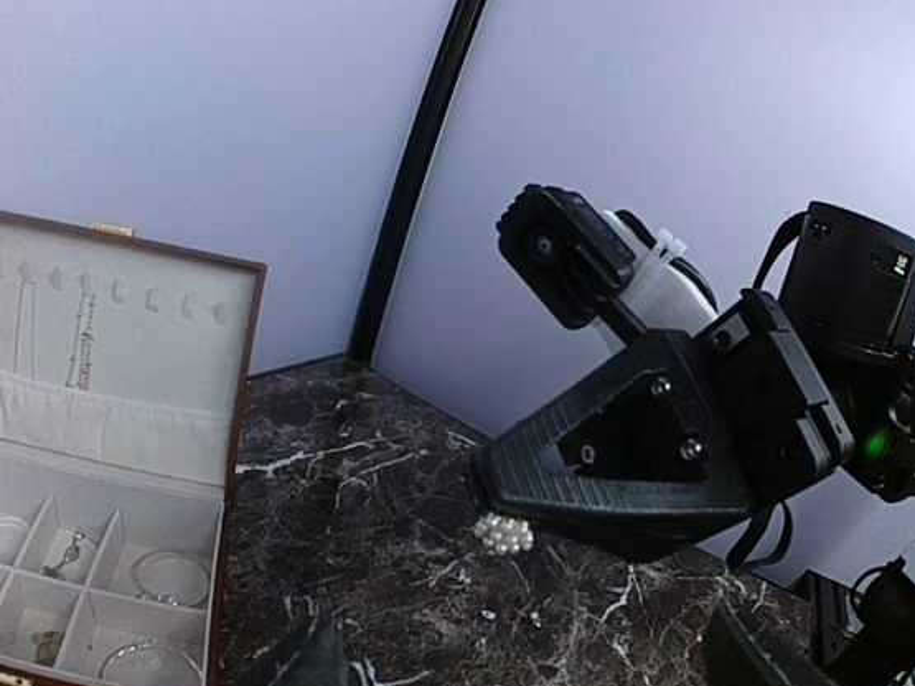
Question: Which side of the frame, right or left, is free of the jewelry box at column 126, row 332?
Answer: right

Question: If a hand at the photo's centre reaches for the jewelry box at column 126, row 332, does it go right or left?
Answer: left

